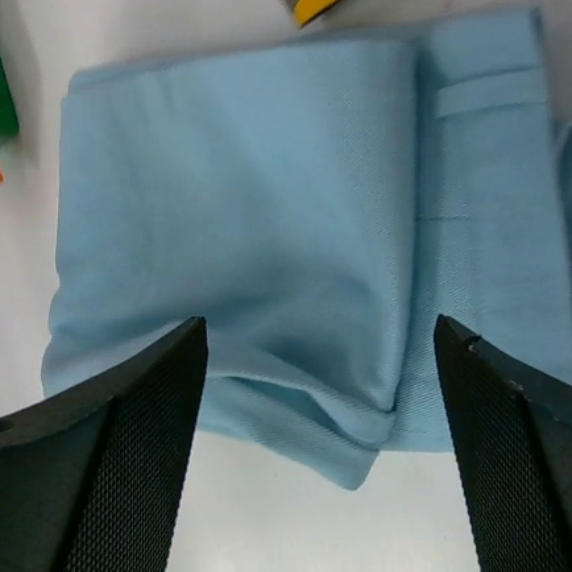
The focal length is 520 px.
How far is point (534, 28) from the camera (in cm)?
19.9
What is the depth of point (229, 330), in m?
0.30
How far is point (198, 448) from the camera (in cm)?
43.3
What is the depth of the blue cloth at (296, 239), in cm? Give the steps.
Actual size ≈ 21.5 cm
Edges: (274, 49), (325, 477)
Size in pixels = √((325 − 274)² + (477 − 49)²) = 431 px
Depth = focal length × actual size ÷ size in pixels = 520 × 21.5 ÷ 431 = 25.9 cm
